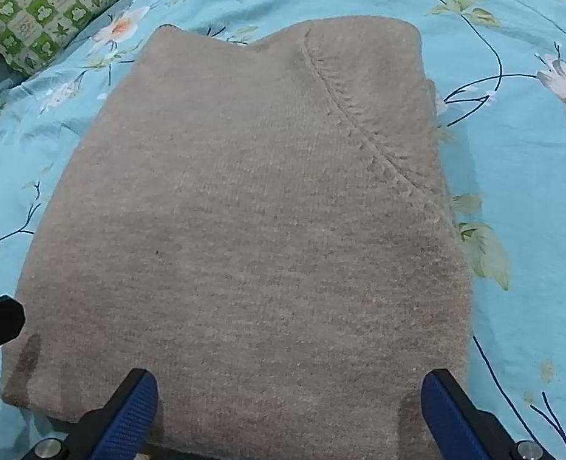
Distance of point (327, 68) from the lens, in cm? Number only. 21.4
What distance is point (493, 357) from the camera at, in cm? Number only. 15.8
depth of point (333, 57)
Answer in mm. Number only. 218
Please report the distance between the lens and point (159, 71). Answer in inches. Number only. 10.2
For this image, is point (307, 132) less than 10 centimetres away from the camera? no
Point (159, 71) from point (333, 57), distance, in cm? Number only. 13.4
